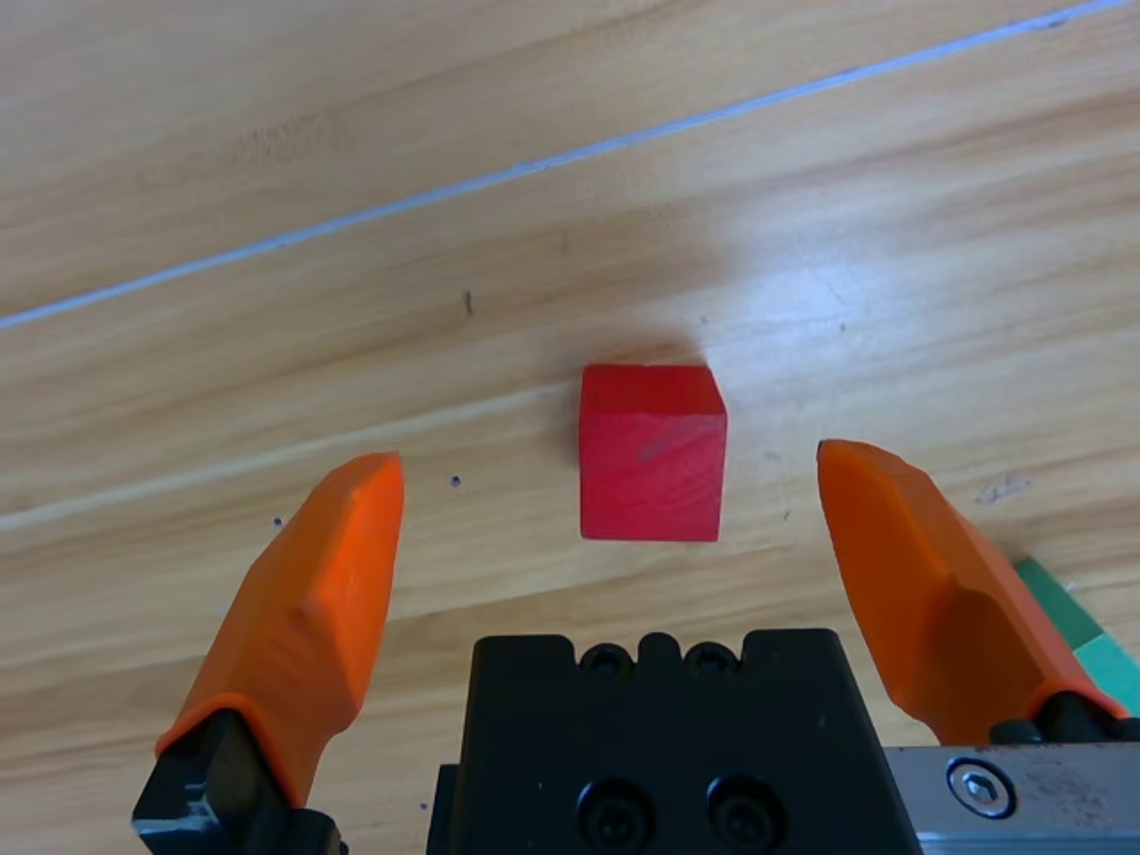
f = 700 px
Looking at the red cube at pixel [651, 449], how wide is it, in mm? Roughly 40 millimetres
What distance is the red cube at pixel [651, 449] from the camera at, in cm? Roughly 19.1 centimetres
